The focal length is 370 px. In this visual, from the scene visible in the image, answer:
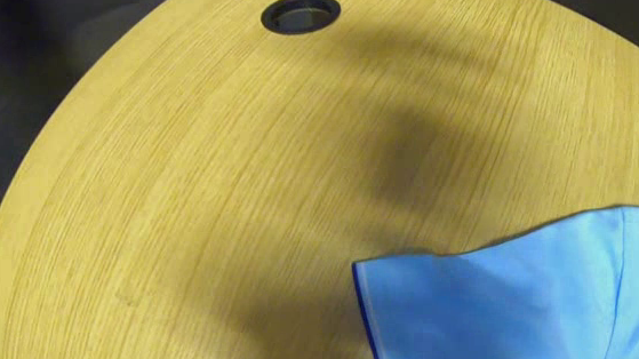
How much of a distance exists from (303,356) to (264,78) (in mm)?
175

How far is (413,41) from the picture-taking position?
22.1 centimetres

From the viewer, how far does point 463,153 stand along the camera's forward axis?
18.2 centimetres

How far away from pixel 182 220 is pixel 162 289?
4.1 cm

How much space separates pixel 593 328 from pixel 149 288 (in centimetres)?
23.1

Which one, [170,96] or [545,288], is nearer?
[545,288]

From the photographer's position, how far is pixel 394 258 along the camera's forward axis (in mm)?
160

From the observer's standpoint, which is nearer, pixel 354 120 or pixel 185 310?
pixel 185 310

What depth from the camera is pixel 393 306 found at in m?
0.150

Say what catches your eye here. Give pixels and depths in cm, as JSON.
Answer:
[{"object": "spread sleeve", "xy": [441, 342], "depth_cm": 14.1}, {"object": "wooden tabletop", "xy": [178, 205], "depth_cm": 18.4}, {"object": "light blue shirt", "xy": [636, 353], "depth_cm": 11.8}]

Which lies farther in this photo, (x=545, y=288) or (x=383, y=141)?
(x=383, y=141)

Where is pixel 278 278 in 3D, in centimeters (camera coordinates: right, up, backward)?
(-2.0, -5.1, -16.3)

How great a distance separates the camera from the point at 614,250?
0.475 ft

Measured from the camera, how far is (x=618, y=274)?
0.457 feet

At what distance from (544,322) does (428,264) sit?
0.068m

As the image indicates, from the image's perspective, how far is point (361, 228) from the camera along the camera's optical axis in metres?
0.169

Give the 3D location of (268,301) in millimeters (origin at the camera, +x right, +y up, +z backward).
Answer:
(-25, -62, -159)

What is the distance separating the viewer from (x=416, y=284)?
15.4cm
